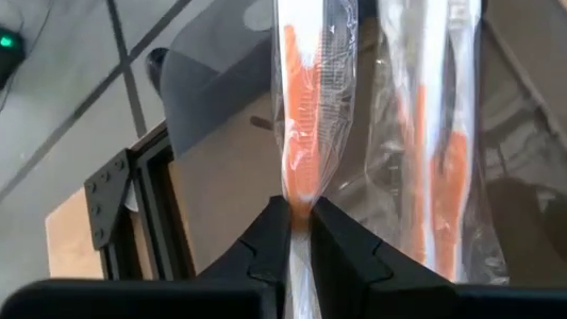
Q: Work out which of the spot at (196, 86) and the spot at (93, 57) is closer to the camera. Answer in a sentence.
A: The spot at (196, 86) sits closer.
Q: Is the spot at (68, 71) less than 4 ft away from where the picture was taken?
A: no
Q: What's the z-distance of the spot at (26, 205) from the camera? Answer in a sentence.
A: It's 7.0 ft away.
Q: How much distance separates the camera from the spot at (72, 110)? Tell me briefly.
A: Roughly 6.5 ft.
Q: How far off is the spot at (26, 205) from the spot at (172, 197)? Tell me briefly.
A: Estimated: 8.2 ft.
Q: Let me know whether the spot at (301, 74) is farther from the camera than 0.1 ft.
A: yes
Q: Estimate the camera's range to the spot at (172, 197). Tell me briefly.
A: Somewhere near 0.8 ft.
Q: What's the 3D distance the spot at (93, 57) to the spot at (301, 74)? Tell me briefly.
A: 7.3 ft or so.
